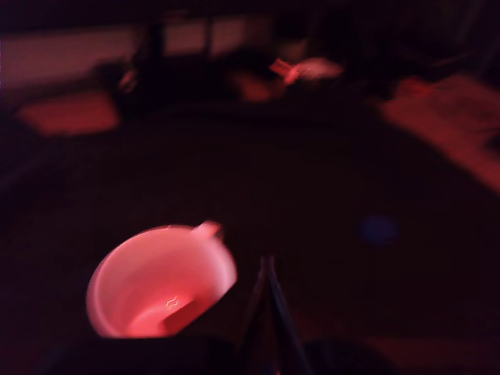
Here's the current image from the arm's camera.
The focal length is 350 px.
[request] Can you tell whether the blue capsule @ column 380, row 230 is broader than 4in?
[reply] no
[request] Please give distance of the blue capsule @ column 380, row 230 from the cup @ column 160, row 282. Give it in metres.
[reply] 0.220m
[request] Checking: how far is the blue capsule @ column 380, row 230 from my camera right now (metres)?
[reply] 0.354m
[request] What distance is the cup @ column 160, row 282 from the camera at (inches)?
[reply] 10.1in
